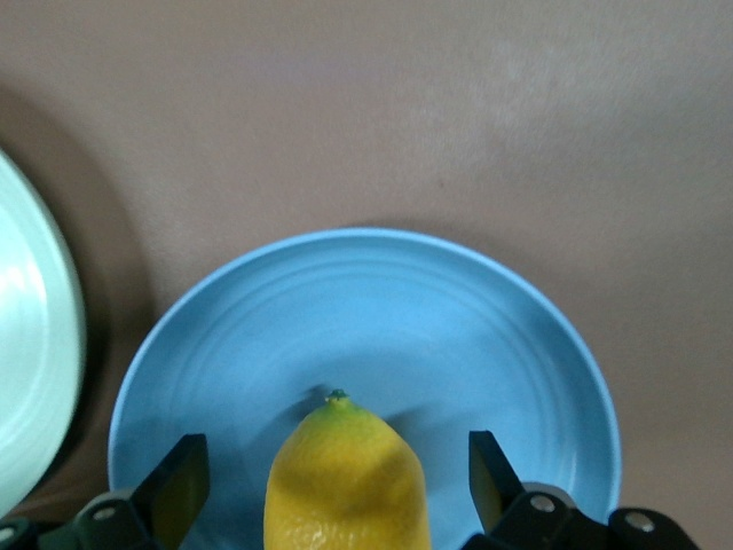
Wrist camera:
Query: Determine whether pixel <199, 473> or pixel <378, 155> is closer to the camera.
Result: Pixel <199, 473>.
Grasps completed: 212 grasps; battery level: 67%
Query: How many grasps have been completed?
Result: 212 grasps
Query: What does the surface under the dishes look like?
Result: Plain, brownish and slightly shiny
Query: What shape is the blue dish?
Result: It is round, with a raised rim.
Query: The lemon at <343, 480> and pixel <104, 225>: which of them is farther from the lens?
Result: Pixel <104, 225>.
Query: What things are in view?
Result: A lemon, a blue plate, part of a pale green plate, and gripper fingers
